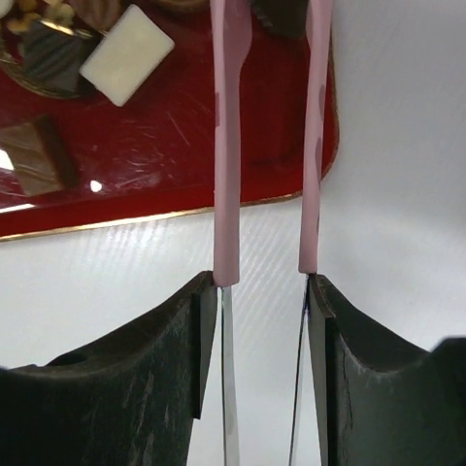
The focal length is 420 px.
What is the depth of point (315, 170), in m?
0.15
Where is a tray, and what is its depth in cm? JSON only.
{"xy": [141, 145], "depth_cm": 20.2}
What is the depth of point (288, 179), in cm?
21.1
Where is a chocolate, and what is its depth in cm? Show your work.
Position in the image: (29, 140)
Opposite edges: (20, 123), (54, 191)
Apparent size = sqrt((54 - 20)^2 + (191 - 123)^2) = 76 px
Real size: about 3.2 cm
Distance = focal length * real size / apparent size = 420 * 3.2 / 76 = 17.7 cm
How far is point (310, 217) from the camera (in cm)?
15.4
